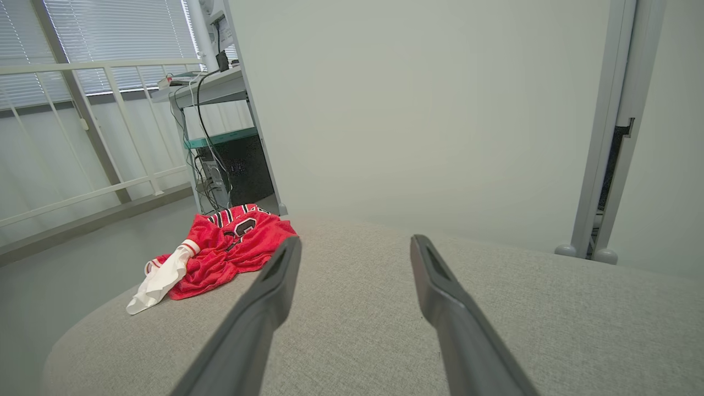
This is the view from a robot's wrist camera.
I'm trying to tell which is farther from the camera, the spot at (81,103) or the spot at (188,323). Answer: The spot at (81,103)
Tell me how far into the scene the spot at (394,334) sits, measured from the camera. Answer: 25.6 centimetres
how far is the spot at (188,323) from the spot at (81,103) in real life Answer: 212.5 centimetres
What's the distance to the spot at (133,122) from the camera position? Answer: 187.9 centimetres
How far from the spot at (394,334) is the spot at (424,335)? Answer: 2.8 centimetres
What's the distance to the spot at (424,335) from the camera position? Answer: 24.8 centimetres
From the camera's point of view, is the spot at (516,226) or the spot at (56,37) farther away? Answer: The spot at (56,37)
